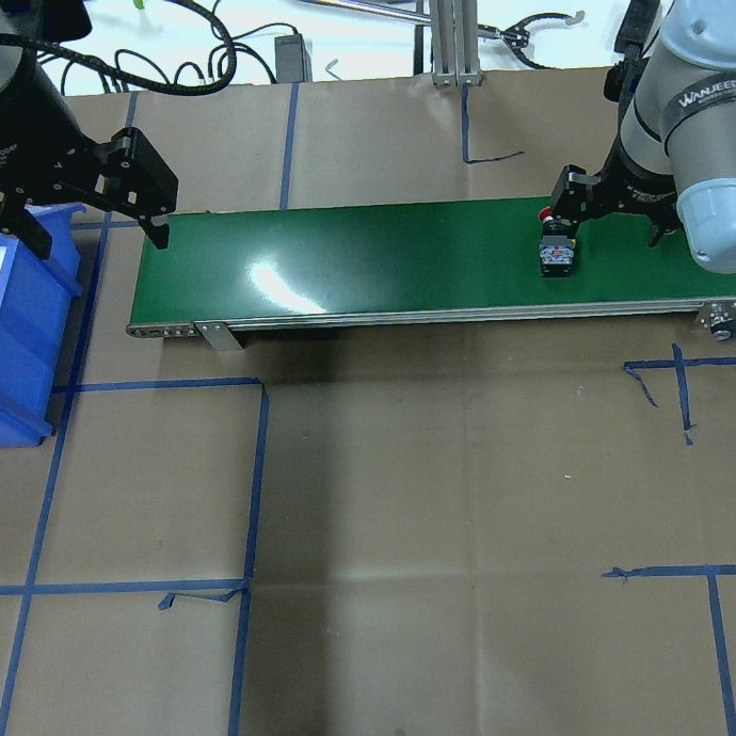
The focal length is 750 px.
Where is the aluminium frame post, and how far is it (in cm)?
(453, 24), 97.5 cm
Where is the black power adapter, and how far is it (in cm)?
(292, 57), 121.2 cm
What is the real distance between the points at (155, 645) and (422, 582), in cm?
28.5
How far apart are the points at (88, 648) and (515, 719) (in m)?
0.447
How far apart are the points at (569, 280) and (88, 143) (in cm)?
51.8
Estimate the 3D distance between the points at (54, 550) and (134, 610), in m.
0.123
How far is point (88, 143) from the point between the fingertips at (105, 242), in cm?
10.5
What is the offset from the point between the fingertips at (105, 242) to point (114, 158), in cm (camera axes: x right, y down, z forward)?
4.7, -3.8, -8.8
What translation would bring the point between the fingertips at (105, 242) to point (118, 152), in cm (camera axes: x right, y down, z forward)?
5.4, -4.0, -9.7
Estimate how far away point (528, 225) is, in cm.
88.2
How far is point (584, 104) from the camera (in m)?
1.046
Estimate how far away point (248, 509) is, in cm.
83.0
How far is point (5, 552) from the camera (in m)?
0.830
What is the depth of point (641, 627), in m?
0.758
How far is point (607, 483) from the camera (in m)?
0.824
